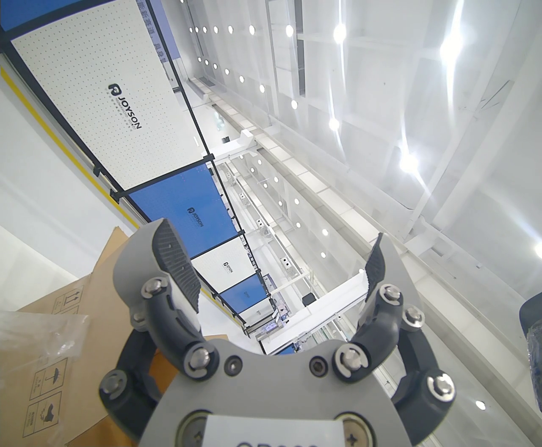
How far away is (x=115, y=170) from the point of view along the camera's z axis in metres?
2.045

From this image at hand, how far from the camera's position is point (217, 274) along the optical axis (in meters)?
3.999

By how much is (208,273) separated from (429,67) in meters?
6.475

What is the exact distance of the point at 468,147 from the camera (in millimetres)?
4304

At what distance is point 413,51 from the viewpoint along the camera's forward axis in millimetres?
4244

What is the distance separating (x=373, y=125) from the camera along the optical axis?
601.9 cm

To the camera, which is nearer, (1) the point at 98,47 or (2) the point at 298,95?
(1) the point at 98,47

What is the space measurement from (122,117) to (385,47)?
238.84 inches

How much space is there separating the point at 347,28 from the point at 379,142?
3237mm

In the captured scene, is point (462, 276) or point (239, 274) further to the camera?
point (462, 276)

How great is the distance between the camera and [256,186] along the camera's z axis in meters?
10.824

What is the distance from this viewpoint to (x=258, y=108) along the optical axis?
1053.2 cm

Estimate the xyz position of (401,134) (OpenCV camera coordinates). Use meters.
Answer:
(3.452, -2.479, 5.489)

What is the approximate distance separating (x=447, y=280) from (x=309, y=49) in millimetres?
8606

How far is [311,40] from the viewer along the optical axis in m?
6.215

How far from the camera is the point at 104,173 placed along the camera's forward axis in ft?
6.638

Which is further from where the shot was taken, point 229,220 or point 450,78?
point 450,78

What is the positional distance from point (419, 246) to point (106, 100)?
7635mm

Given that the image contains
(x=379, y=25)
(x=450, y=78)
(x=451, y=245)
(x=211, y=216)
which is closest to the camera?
(x=211, y=216)

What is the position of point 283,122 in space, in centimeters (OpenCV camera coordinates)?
(31.3, -489.5, 967.2)

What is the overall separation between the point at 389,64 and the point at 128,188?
634.3 centimetres

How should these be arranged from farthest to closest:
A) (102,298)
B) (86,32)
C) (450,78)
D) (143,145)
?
1. (450,78)
2. (143,145)
3. (86,32)
4. (102,298)

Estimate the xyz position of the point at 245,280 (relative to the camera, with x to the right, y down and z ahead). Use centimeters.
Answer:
(-71.1, 131.0, 464.0)
